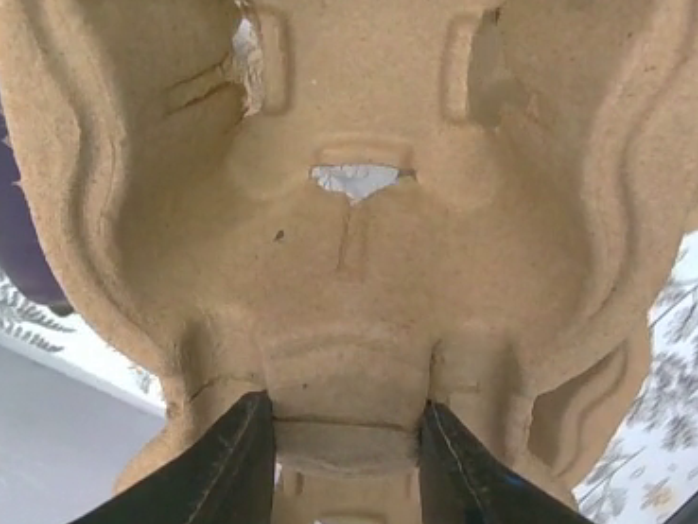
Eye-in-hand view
- hey which is further back, point (488,445) or point (21,392)
- point (21,392)
- Point (320,86) or point (598,282): which one is nearer the camera?
- point (598,282)
- depth of point (59,468)
(Unit: cm)
- 34.2 centimeters
- Can you tell how far point (333,388) is from the camera, in cm?
- 13.6 centimeters
- Give me the range from the camera to point (114,441). (Unit: cm)
- 36.6 centimeters
- What's the straight distance from point (488,445) over to point (59,468), in cm?
- 26.6 centimeters
